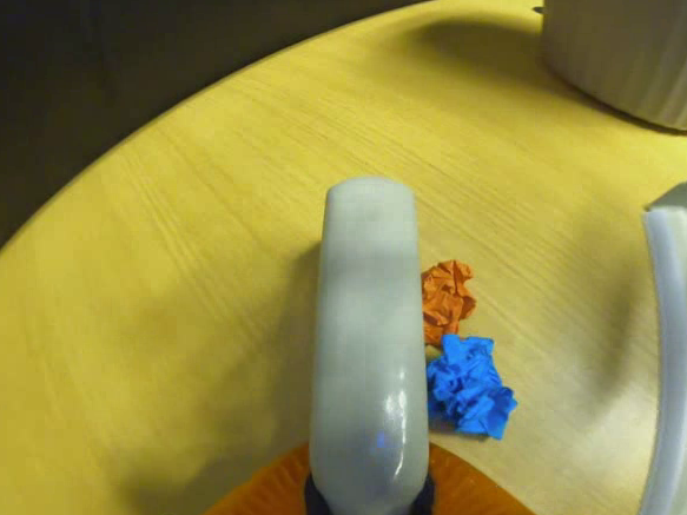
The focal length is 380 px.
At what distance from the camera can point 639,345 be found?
13.6cm

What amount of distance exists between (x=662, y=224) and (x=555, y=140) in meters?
0.092

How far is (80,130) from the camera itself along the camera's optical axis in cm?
24.9

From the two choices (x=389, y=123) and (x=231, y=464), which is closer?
(x=231, y=464)

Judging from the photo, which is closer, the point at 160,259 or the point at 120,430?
the point at 120,430

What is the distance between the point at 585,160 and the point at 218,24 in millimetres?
313

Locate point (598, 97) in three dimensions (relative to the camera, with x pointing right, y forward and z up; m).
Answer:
(0.200, 0.225, 0.150)

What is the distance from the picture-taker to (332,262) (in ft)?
0.432

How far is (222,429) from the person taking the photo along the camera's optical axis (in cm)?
14.8

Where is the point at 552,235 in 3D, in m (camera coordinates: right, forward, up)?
(0.107, 0.174, 0.014)

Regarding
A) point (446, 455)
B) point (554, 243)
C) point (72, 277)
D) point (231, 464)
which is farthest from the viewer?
point (72, 277)

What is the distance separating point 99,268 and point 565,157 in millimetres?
306

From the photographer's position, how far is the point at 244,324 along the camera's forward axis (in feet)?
0.569

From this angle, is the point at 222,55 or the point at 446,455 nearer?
the point at 446,455

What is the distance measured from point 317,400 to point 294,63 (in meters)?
0.318

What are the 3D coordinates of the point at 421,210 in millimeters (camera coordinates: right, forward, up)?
(41, 193, 28)

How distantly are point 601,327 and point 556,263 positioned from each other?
4.3 cm

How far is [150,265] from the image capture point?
0.201 m

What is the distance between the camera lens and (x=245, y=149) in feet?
0.789

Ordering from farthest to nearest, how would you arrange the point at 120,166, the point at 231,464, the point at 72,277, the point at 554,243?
the point at 120,166
the point at 72,277
the point at 554,243
the point at 231,464

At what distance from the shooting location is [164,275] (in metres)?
0.196

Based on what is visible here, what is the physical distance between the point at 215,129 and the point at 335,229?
0.606ft

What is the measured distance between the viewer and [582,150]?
201 millimetres
